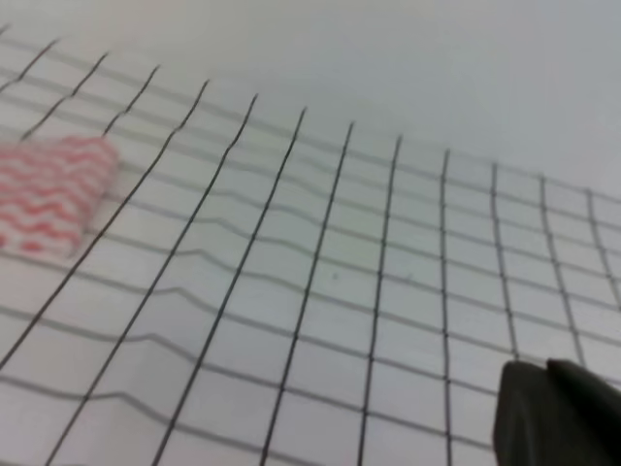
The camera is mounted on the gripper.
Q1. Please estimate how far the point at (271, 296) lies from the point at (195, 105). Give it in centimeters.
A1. around 24.5 cm

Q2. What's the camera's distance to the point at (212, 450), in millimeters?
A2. around 295 mm

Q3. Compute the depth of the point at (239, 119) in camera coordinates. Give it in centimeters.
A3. around 55.0 cm

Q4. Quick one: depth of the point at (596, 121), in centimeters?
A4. around 55.8 cm

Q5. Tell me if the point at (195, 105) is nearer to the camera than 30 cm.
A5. no

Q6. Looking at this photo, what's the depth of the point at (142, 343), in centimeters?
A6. around 33.3 cm

